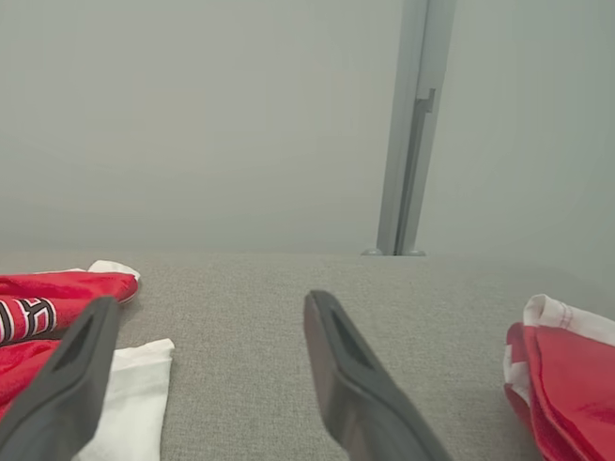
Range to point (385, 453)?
7.0 centimetres
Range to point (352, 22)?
71.1 centimetres
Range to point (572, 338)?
27.7 centimetres
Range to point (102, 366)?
8.2 centimetres
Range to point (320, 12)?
70.3 centimetres
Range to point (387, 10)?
70.9 centimetres
